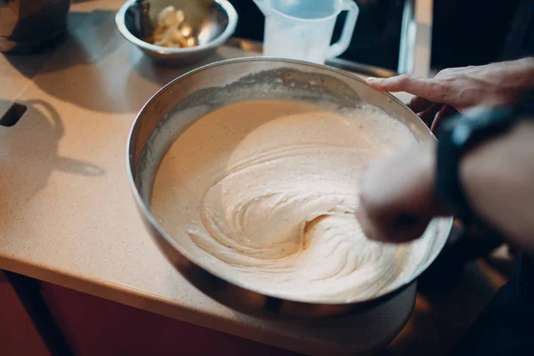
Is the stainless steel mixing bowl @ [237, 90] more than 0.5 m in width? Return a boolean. false
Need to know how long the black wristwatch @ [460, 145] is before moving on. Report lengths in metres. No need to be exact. 0.07 m
